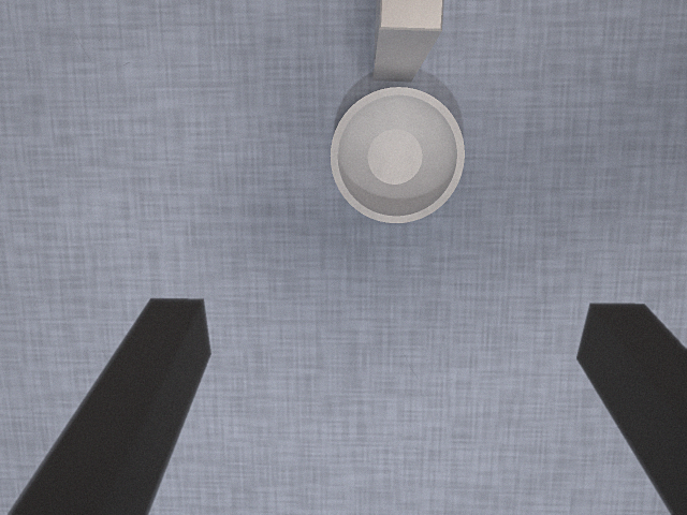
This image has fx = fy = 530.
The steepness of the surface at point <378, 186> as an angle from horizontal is 26°.
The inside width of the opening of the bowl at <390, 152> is 8 centimeters.
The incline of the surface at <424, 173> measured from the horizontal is 27°.
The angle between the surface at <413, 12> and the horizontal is 0°.
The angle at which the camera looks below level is 80°.
